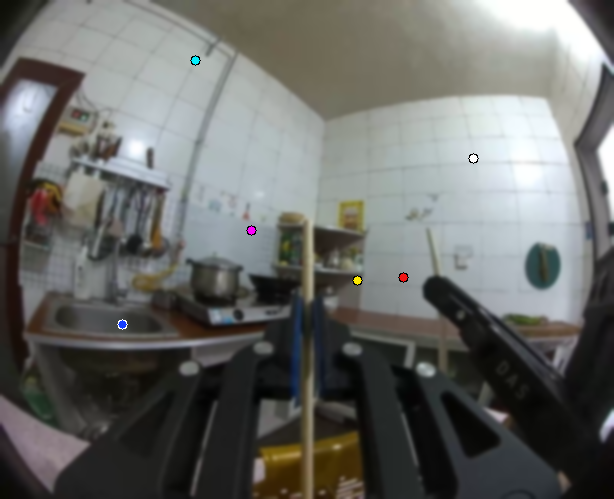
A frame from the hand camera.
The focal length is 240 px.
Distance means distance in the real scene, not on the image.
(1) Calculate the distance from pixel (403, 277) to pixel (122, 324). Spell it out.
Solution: one hundred seventy-eight centimetres
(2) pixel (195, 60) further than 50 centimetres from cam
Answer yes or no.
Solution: yes
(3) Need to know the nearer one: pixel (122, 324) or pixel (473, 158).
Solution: pixel (122, 324)
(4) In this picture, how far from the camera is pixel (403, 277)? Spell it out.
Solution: one hundred seventy-one centimetres
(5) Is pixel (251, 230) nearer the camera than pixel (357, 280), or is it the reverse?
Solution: pixel (251, 230)
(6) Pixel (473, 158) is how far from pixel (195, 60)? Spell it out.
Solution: two hundred twenty-one centimetres
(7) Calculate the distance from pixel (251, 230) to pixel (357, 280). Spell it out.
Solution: ninety-five centimetres
